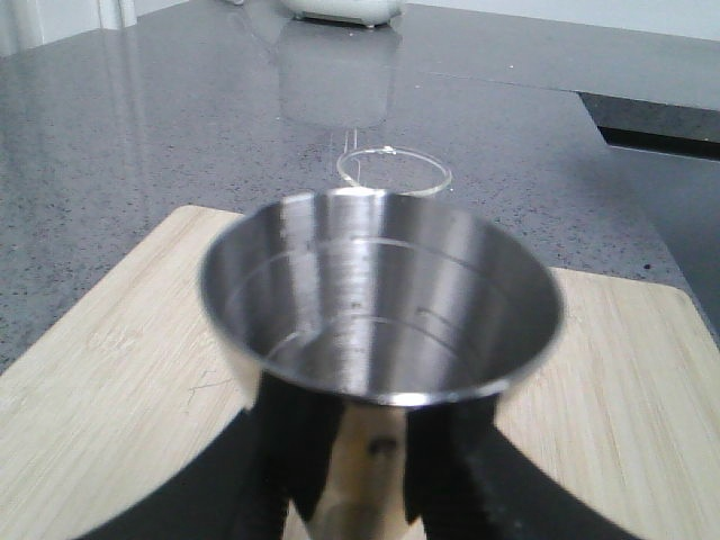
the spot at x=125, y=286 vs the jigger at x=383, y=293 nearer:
The jigger at x=383, y=293
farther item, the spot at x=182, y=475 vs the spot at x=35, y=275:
The spot at x=35, y=275
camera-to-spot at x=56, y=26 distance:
67.3 cm
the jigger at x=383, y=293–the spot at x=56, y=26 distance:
73.5 cm
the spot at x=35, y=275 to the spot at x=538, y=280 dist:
27.7 cm
